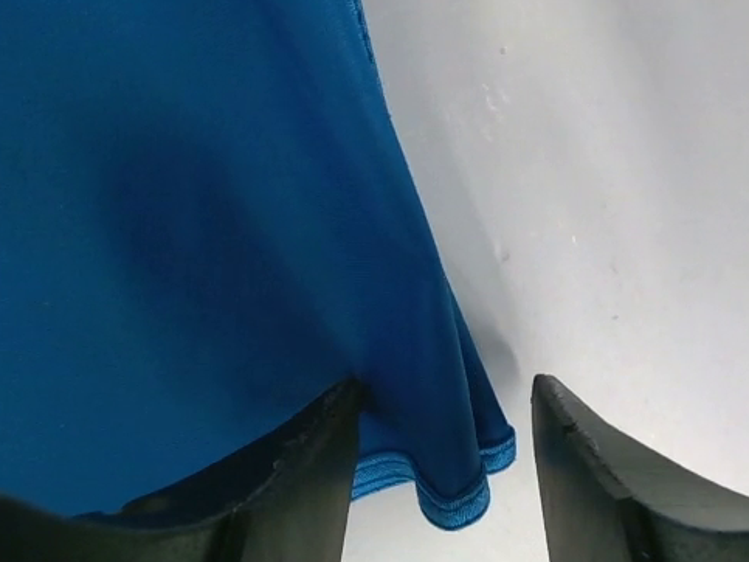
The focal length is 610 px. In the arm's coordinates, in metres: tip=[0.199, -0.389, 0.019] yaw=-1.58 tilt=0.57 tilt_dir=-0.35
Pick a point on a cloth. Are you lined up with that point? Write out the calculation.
Cloth: pixel (191, 242)
Spot straight below the gripper: (434, 382)
Gap right in the picture ≈ -0.051 m
Gap up in the picture ≈ 0.039 m
Picture right, in the arm's axes = (cos(yaw), sin(yaw)) = (cos(-1.58), sin(-1.58)) = (-0.009, -1.000)
Picture up, in the arm's axes = (-sin(yaw), cos(yaw)) = (1.000, -0.009)
Move = gap right × picture right + gap up × picture up = -0.051 × (-0.009, -1.000) + 0.039 × (1.000, -0.009) = (0.039, 0.051) m
Target = tip + move = (0.199, -0.389) + (0.039, 0.051) = (0.238, -0.338) m
Length of the move = √(0.039² + 0.051²) = 0.064 m
Lined up (within 0.02 m)? 0.064 ≥ 0.02, so no
